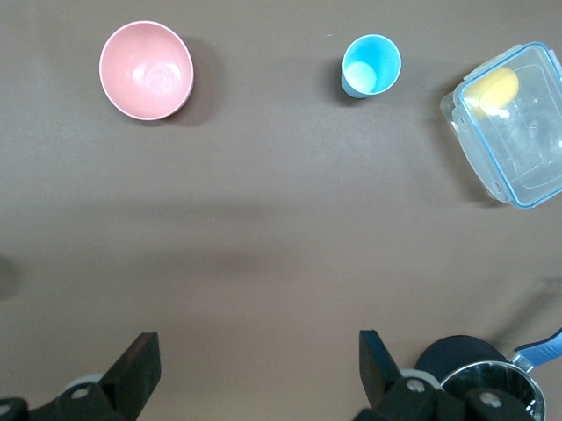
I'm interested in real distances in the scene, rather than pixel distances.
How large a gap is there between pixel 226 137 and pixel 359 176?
0.717 ft

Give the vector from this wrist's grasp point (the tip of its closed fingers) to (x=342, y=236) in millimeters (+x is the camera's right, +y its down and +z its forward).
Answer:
(108, -20, 390)

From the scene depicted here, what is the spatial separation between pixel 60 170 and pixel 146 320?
0.287 metres

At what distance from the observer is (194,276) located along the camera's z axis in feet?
1.870

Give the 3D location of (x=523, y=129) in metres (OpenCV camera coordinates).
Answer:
(0.336, -0.116, 0.470)

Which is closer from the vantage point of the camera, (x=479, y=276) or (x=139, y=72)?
(x=139, y=72)

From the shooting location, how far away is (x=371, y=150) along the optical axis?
0.533m

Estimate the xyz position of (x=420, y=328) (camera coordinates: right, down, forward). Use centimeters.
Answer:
(23.3, 19.9, 57.5)

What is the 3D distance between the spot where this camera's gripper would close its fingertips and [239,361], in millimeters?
478

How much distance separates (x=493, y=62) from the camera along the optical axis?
0.450 meters

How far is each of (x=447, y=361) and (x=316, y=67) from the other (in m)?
0.496

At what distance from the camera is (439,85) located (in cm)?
51.7

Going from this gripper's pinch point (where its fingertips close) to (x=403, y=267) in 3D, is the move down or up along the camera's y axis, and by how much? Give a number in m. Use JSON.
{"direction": "down", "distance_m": 0.033}

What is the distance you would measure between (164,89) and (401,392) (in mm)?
530

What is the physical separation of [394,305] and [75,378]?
0.578 m

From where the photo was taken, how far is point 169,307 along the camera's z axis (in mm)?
579

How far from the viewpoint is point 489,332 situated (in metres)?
0.573

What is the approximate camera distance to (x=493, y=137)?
1.513 feet

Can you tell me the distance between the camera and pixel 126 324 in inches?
23.06

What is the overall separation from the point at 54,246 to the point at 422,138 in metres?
0.629

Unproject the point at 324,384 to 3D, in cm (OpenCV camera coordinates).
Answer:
(7.3, 30.5, 59.5)

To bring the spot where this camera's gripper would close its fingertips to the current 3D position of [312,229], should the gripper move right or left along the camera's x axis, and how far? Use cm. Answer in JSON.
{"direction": "right", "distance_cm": 5.8}

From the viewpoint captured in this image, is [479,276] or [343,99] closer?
[343,99]

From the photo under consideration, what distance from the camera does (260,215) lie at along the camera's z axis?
0.552m

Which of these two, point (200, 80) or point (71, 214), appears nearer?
point (200, 80)
